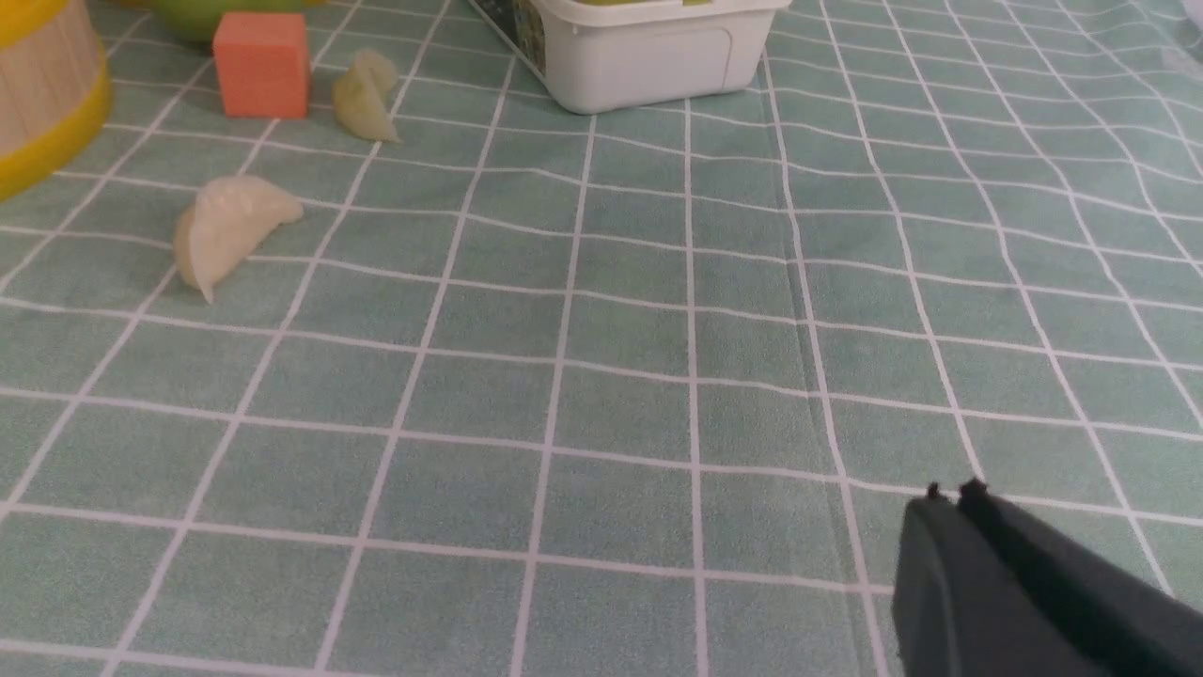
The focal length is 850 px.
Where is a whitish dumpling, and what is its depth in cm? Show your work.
Position in the image: (230, 231)
Opposite edges: (177, 270), (272, 183)
Apparent span = √((272 - 177)² + (270 - 183)²) = 129 px
Actual span ≈ 4.9 cm
Depth = focal length · actual span / apparent span = 850 · 4.9 / 129 = 32.3 cm
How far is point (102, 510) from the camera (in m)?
0.237
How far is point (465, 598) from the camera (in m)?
0.230
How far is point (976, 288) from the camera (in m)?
0.362
